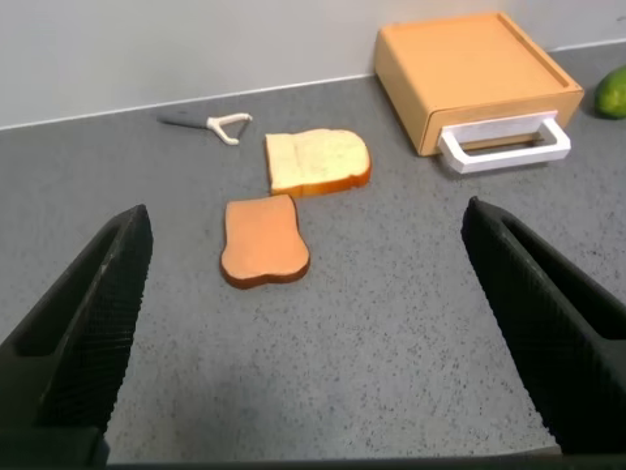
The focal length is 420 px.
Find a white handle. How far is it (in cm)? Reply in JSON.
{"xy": [532, 123], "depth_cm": 52.7}
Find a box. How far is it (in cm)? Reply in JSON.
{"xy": [466, 72], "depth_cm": 55.3}
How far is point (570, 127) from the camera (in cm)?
58.0
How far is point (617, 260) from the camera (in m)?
0.45
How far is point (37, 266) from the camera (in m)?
0.49
